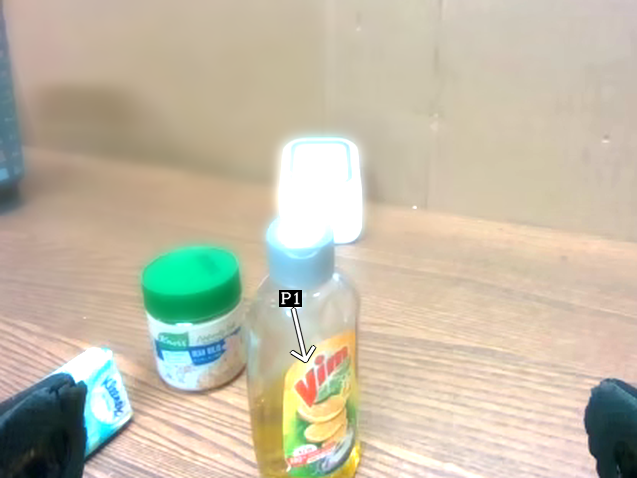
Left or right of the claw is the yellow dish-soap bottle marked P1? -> left
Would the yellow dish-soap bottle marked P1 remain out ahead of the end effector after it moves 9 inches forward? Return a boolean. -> false
